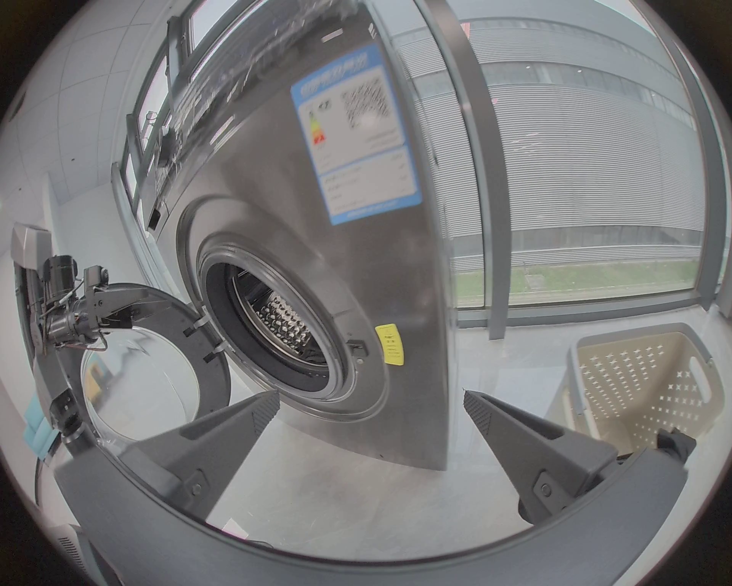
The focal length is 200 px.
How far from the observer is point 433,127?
1.739 feet

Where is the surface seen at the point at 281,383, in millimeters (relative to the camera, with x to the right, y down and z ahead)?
(-186, 198, 391)

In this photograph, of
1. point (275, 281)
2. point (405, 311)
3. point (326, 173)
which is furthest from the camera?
point (275, 281)

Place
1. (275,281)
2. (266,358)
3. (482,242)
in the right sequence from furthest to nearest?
(482,242) → (266,358) → (275,281)

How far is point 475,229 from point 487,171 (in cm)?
23.7

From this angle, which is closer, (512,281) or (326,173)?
(326,173)

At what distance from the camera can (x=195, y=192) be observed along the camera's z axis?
18.1cm

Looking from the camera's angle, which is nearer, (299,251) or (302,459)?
(299,251)

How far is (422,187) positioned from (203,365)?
532 millimetres

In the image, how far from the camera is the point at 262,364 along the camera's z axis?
410 millimetres

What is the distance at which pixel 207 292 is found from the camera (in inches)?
12.34

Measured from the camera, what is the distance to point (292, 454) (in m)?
0.515

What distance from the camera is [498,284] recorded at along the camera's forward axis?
0.602 m

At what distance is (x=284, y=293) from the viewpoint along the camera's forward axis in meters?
0.215

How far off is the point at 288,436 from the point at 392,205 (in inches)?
30.76

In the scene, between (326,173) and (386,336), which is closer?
(326,173)

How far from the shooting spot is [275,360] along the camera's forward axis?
1.429ft

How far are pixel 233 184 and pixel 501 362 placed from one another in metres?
0.842

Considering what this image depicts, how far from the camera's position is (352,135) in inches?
4.14

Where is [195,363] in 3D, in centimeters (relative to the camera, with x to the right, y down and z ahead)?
(-38.8, 16.1, 34.7)

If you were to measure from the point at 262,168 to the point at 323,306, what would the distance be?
5.65 inches

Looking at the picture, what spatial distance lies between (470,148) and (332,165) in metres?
0.649

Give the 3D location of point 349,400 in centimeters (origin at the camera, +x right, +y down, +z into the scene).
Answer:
(-2.8, 17.5, 29.9)
